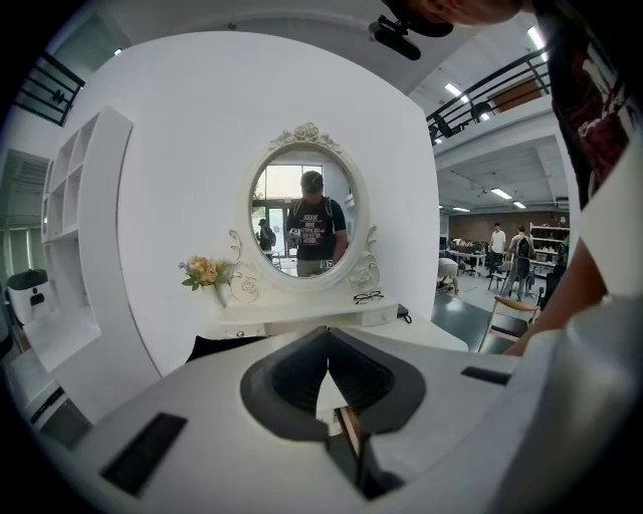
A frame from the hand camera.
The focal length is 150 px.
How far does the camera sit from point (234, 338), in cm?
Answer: 45.9 cm.
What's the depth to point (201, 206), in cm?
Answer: 48.4 cm.
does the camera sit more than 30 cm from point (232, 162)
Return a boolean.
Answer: True
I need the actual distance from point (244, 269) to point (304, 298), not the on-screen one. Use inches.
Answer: 10.8 in.
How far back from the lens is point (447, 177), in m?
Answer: 2.524 m.
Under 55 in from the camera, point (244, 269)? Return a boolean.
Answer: True
